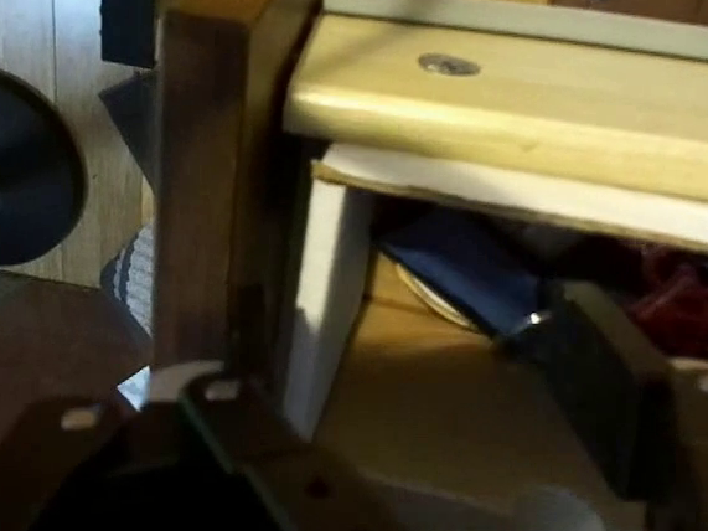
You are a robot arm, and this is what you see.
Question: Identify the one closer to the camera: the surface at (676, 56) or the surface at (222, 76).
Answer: The surface at (222, 76).

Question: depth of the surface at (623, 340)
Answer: About 152 mm.

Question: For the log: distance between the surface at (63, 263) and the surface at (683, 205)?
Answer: About 1528 mm.

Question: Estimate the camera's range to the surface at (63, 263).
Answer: About 1607 mm.

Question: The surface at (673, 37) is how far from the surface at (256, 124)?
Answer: About 120 mm.

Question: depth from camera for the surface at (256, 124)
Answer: About 174 mm.

